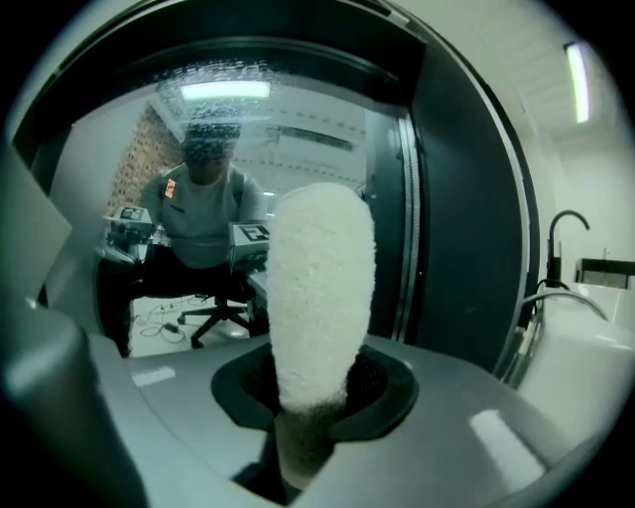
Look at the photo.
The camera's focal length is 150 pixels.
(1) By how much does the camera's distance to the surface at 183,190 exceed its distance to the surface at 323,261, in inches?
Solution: ~11.8 inches
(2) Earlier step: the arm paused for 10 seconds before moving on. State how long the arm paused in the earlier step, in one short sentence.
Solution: The arm paused for 10 seconds.
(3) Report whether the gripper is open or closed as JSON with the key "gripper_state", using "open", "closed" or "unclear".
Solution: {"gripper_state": "unclear"}
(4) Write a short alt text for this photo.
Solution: Fuzzy white rounded object standing upright before a dark-framed glass panel.
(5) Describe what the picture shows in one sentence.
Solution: A fisheye view shows a fuzzy white upright object in front of a dark-framed glass panel, with a seated person visible in the glass and a black tap off to the right.
